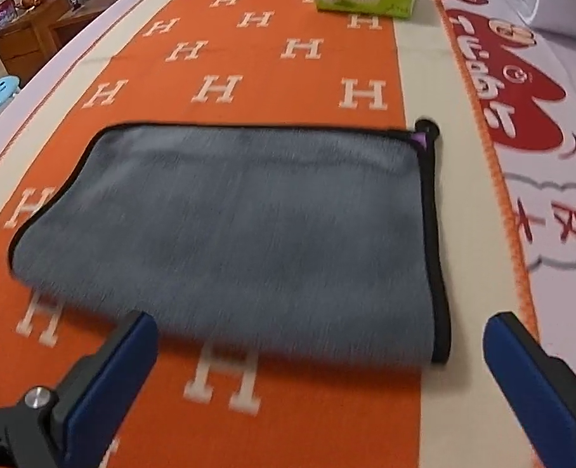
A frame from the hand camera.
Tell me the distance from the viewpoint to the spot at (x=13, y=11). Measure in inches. 66.6 in
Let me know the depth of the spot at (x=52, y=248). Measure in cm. 23.8 cm
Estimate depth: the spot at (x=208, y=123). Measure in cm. 32.4 cm
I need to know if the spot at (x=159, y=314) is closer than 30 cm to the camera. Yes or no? yes
